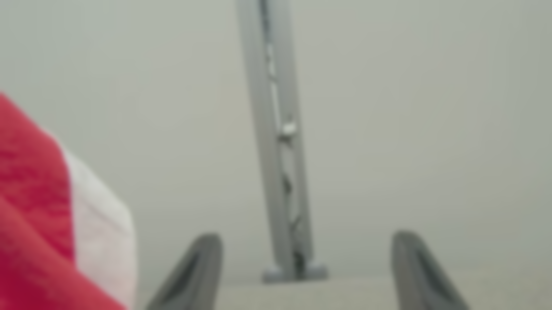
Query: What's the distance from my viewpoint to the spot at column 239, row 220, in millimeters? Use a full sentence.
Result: The camera is separated from the spot at column 239, row 220 by 724 mm.
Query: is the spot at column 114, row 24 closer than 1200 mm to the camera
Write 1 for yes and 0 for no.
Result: 1
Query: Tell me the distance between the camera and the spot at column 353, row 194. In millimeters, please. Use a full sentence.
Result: Looking through the camera, the spot at column 353, row 194 is about 697 mm away.
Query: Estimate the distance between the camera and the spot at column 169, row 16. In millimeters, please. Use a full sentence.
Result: The estimated depth of the spot at column 169, row 16 from the camera is 646 mm.
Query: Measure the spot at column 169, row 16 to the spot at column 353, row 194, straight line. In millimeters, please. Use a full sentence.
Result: As the crow flies, the spot at column 169, row 16 to the spot at column 353, row 194 is 398 mm.
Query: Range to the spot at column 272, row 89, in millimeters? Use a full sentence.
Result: The range from the camera to the spot at column 272, row 89 is 669 mm.
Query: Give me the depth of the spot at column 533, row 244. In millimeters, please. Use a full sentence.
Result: Judging by eye, the spot at column 533, row 244 is 675 mm from the camera.
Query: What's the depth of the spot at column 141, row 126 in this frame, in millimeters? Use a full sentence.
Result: In camera coordinates, the spot at column 141, row 126 has a depth of 691 mm.
